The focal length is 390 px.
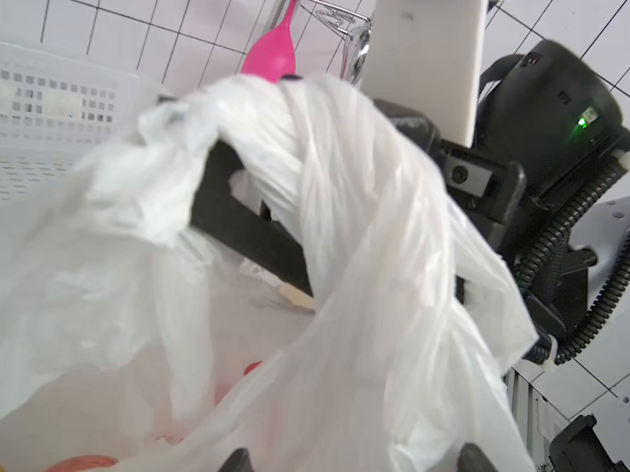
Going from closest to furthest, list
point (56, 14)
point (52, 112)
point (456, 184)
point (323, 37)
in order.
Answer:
point (456, 184)
point (52, 112)
point (56, 14)
point (323, 37)

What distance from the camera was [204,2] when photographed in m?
0.637

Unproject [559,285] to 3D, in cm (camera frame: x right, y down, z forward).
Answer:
(13.7, 2.6, 20.9)

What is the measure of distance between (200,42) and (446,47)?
0.643 m

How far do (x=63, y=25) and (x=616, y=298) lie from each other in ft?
2.079

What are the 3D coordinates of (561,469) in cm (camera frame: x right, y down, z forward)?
(24.3, 21.7, 36.5)

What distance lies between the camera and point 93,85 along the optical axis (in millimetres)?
470

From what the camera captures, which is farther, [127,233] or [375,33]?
[375,33]

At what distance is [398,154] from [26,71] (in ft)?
1.591

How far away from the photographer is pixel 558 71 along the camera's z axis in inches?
7.04

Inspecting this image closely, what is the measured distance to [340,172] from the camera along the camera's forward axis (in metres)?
0.083

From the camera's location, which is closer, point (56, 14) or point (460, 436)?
point (460, 436)

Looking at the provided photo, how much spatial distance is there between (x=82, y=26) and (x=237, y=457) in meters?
0.605

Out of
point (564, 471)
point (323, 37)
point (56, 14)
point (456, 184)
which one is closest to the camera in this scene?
point (456, 184)

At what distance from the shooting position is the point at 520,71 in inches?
7.51

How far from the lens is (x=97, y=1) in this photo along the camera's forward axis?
1.718 feet

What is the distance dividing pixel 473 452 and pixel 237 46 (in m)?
0.776

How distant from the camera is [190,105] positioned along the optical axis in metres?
0.074

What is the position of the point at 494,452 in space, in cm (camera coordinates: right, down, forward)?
(3.8, 4.3, 8.0)

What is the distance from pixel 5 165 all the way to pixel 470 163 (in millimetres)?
469

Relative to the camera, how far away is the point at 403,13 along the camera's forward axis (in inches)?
5.31

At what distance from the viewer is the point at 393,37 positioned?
141 mm

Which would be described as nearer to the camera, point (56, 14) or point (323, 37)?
point (56, 14)
